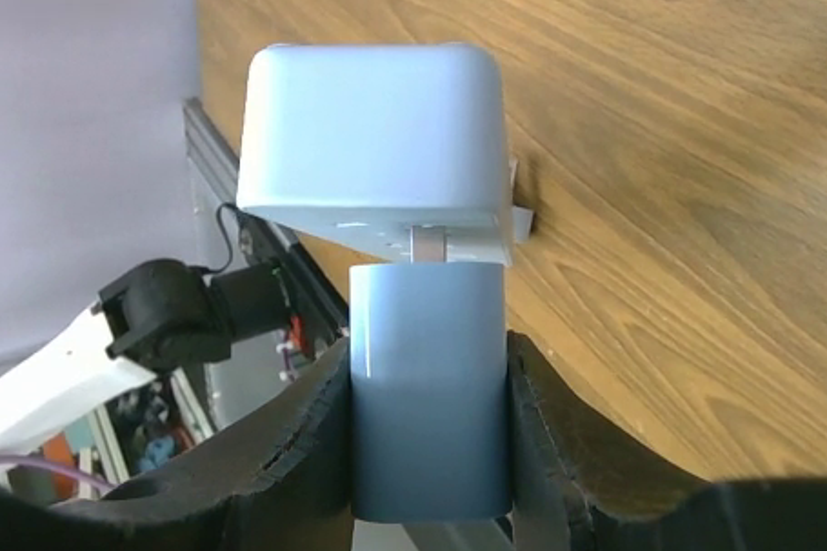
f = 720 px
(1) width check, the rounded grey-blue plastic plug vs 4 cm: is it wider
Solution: no
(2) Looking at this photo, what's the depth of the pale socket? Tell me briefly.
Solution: 11.2 cm, roughly.
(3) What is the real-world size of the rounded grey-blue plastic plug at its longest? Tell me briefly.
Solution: My estimate is 4.2 cm.
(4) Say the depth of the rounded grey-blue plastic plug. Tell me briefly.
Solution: About 11.7 cm.
